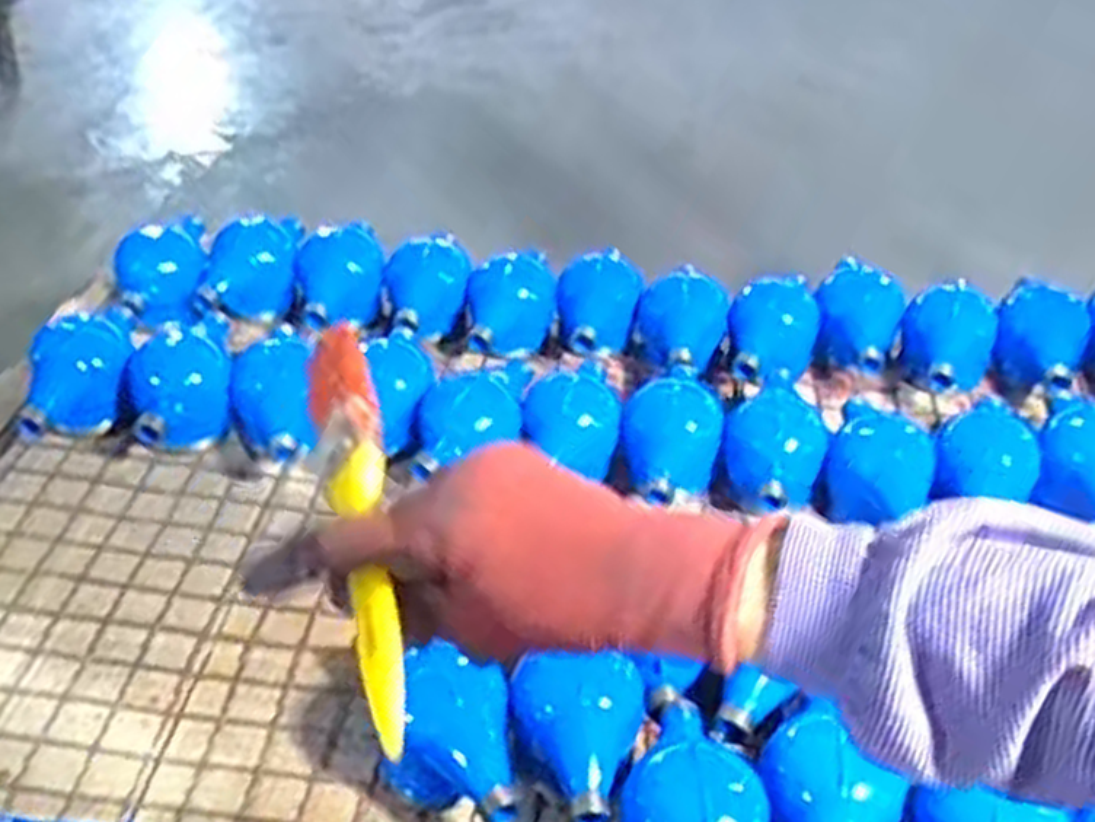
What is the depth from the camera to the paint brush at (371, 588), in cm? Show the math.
Opposite edges: (334, 324), (384, 755)
True size across the line of sight ≈ 16.3 cm
Size in pixels = sqrt((384 - 334)^2 + (755 - 324)^2) = 434 px
Focal length ≈ 1150 px
Distance from the camera = focal length * true size / size in pixels = 1150 * 16.3 / 434 = 43.2 cm
